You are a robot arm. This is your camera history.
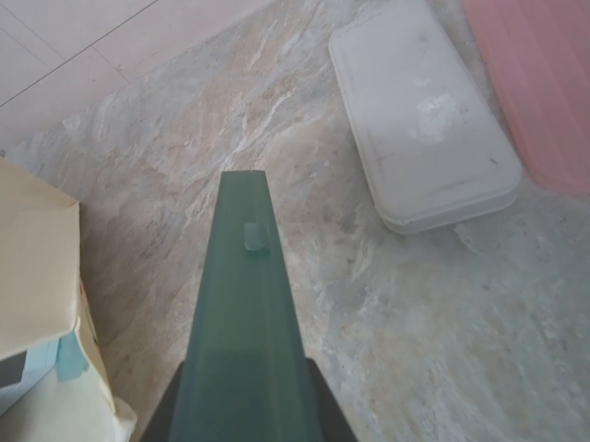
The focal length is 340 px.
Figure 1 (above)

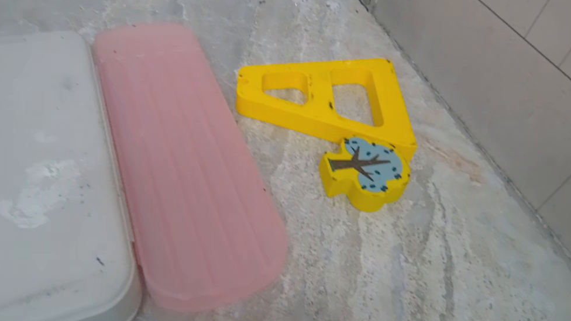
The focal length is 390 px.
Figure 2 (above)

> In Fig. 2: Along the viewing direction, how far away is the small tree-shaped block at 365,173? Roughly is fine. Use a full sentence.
From the lens, the small tree-shaped block at 365,173 is about 247mm away.
